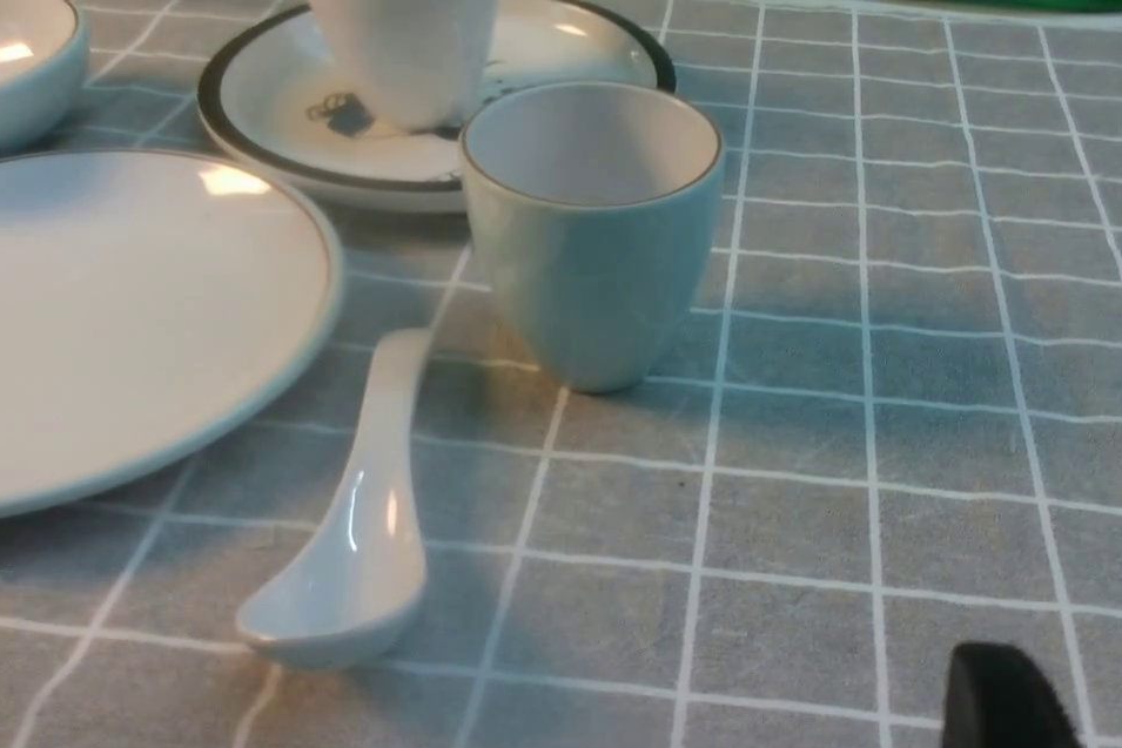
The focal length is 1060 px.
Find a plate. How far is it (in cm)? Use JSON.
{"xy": [141, 280], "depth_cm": 35.3}
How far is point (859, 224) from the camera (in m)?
0.419
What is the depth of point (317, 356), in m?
0.343
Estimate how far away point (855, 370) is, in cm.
35.4
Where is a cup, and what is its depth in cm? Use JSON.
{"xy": [590, 154], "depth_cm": 33.3}
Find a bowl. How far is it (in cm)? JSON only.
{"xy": [11, 39], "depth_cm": 45.9}
